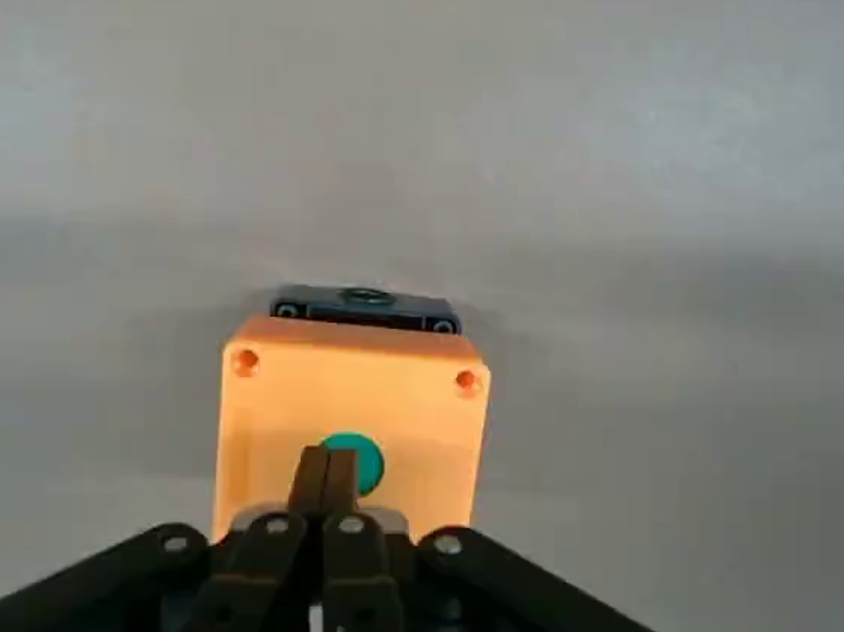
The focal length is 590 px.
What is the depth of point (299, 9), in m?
0.225
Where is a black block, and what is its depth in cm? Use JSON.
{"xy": [319, 302], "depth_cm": 21.3}
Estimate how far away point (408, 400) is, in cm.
16.8
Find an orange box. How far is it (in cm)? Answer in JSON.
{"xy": [267, 401], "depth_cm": 16.7}
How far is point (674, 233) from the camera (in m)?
0.238
